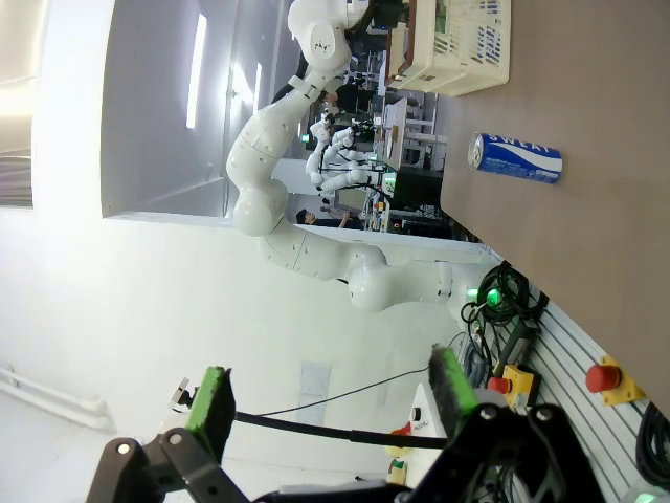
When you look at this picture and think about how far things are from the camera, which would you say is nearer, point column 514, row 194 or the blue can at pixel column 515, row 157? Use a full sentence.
From the camera's viewpoint, the closer of point column 514, row 194 and the blue can at pixel column 515, row 157 is the blue can at pixel column 515, row 157.
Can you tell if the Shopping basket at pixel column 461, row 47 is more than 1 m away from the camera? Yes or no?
No.
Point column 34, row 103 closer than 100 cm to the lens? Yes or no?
No.
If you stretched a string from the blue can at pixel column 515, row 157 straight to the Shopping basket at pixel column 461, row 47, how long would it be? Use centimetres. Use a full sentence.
From the blue can at pixel column 515, row 157 to the Shopping basket at pixel column 461, row 47 it is 30.1 cm.
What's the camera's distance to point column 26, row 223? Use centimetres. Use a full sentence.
The estimated depth of point column 26, row 223 from the camera is 184.1 cm.
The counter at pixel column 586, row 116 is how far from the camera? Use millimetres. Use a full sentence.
The counter at pixel column 586, row 116 sits 390 mm from the camera.
